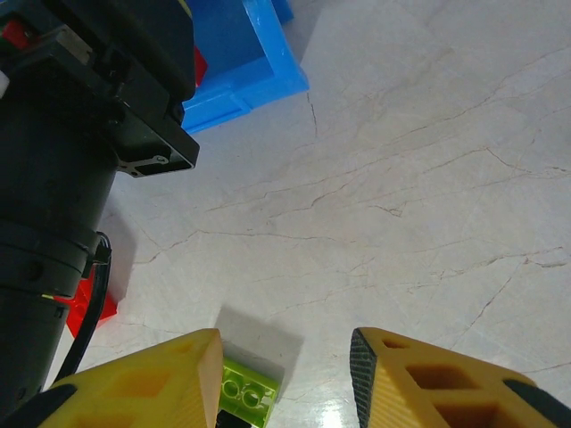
Prompt: How far from the camera would you say the lime-green brick @ x=248, y=392 is (inches)? No need to be exact. Format: JSON
Response: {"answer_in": 10}

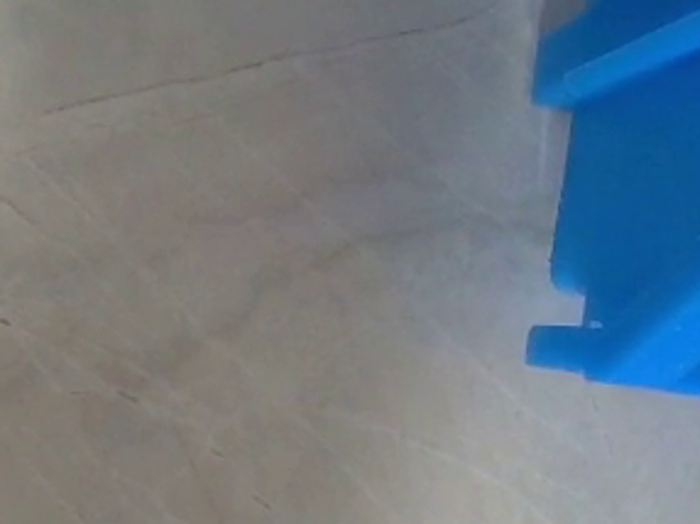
Prompt: How far from the camera would you say the surface at x=45, y=370 is (inches)? No need to be exact. Format: JSON
Response: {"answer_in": 8}

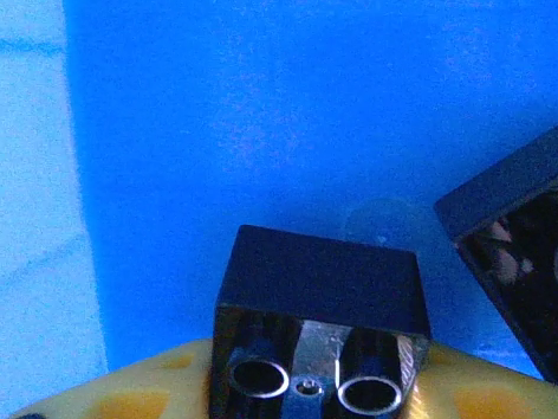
Prompt: How far from the camera would you say the black lego cube @ x=325, y=282 is (inches)? No need to be exact. Format: JSON
Response: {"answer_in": 3}

